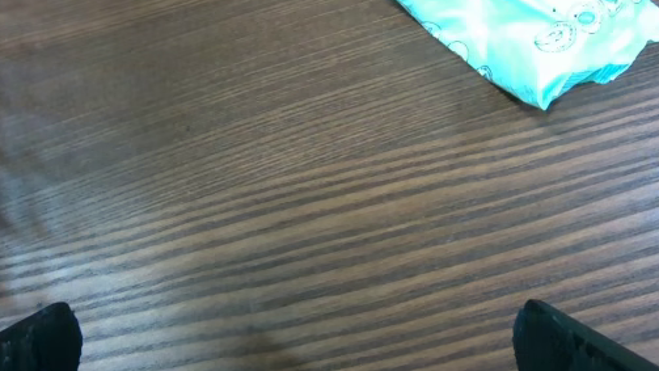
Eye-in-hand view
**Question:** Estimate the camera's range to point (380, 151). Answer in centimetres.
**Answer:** The depth is 19.2 cm.

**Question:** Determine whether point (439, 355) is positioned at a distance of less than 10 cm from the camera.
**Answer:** no

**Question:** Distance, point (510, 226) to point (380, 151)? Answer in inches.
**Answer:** About 2.4 in, straight-line.

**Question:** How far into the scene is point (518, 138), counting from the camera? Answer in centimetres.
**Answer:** Around 19.1 cm.

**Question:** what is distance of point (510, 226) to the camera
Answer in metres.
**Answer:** I'd say 0.176 m.

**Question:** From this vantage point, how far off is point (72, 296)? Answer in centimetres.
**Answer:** I'd say 17.2 cm.

